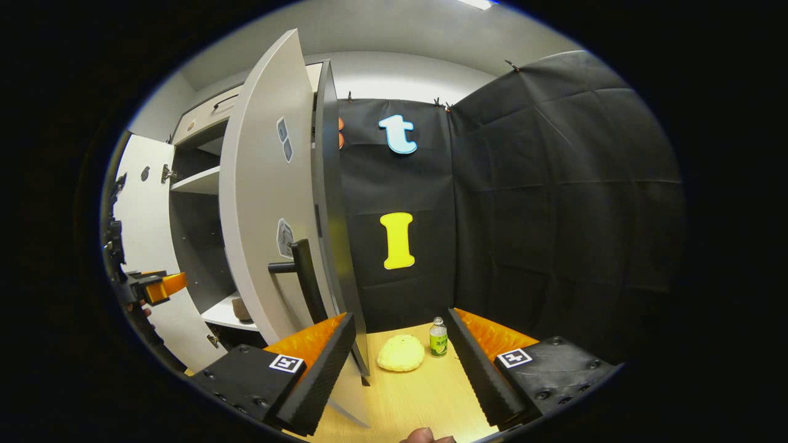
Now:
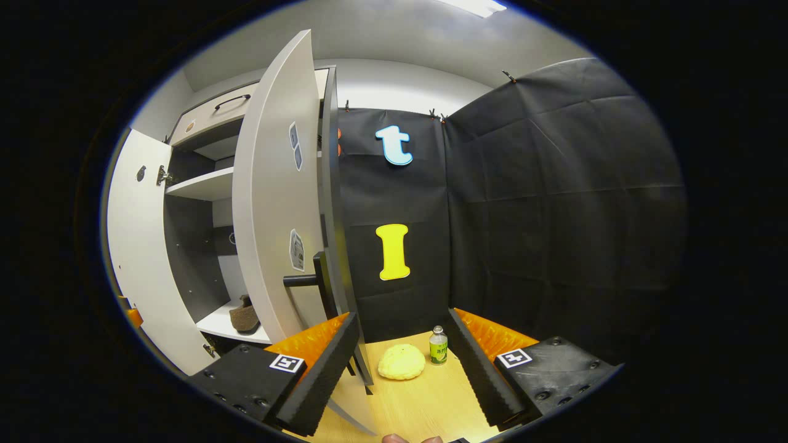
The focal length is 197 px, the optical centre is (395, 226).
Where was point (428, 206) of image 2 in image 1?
[434, 195]
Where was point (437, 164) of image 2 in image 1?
[442, 153]
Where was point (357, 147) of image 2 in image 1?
[361, 137]
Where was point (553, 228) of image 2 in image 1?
[559, 220]
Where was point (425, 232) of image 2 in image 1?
[430, 221]
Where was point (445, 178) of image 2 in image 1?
[451, 166]
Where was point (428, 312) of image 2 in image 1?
[432, 302]
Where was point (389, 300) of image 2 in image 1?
[393, 289]
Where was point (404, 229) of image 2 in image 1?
[408, 217]
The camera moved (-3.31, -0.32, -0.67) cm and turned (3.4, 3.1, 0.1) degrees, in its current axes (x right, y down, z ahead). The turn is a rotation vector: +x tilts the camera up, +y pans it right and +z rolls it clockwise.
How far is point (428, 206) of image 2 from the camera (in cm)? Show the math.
In image 1: (434, 195)
Lens distortion: small
With the camera's turn undone = (434, 195) rotated by (-3.4, -3.1, -0.1) degrees = (423, 207)
Parallax in x = 423 − 428 = -5 px, too small to triangulate
Estimated depth ≈ 109.8 cm
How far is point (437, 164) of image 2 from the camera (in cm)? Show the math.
In image 1: (442, 153)
Lens distortion: too large to triangulate
Estimated depth ≈ 112.3 cm
